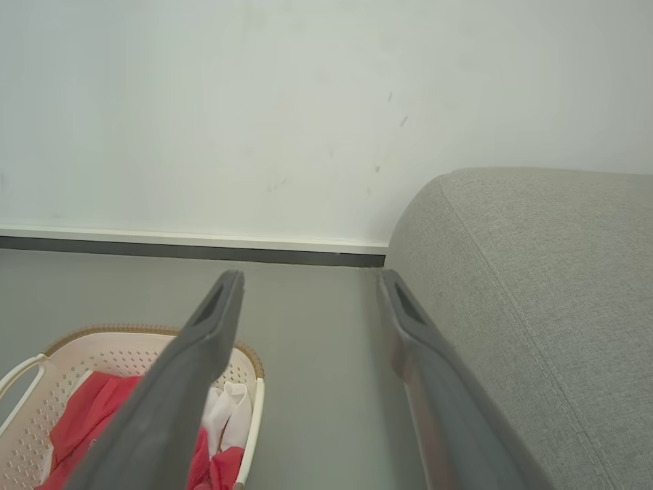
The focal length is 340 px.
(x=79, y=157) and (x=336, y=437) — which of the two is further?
(x=79, y=157)

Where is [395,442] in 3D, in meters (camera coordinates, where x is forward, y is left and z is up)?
(0.475, -0.105, -0.299)

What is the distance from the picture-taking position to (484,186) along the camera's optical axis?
1.378 ft

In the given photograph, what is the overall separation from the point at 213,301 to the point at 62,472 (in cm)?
47.9

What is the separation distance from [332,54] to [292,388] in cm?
53.8

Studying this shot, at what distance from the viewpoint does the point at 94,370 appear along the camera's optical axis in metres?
0.460

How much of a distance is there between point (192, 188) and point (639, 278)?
0.666m

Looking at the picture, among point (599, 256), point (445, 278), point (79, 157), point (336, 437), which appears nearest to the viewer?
point (599, 256)

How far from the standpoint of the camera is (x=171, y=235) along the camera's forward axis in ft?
2.347

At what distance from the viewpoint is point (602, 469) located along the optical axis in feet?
0.567

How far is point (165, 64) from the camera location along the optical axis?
531 millimetres

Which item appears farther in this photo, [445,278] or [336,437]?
[336,437]

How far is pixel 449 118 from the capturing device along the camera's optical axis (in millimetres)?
590

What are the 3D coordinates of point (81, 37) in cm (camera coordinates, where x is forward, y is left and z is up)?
(50.4, 37.4, 31.8)

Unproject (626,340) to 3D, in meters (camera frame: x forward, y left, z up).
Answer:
(0.222, -0.212, -0.067)

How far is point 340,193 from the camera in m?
0.670

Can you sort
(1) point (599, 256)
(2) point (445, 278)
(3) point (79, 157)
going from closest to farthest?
(1) point (599, 256) → (2) point (445, 278) → (3) point (79, 157)

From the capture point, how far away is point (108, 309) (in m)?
0.634

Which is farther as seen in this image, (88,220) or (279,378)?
(88,220)

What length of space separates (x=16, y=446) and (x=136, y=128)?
502 mm

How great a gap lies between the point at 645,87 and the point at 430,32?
394mm

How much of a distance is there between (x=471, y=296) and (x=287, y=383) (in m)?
0.352

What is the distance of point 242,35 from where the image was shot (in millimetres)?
514
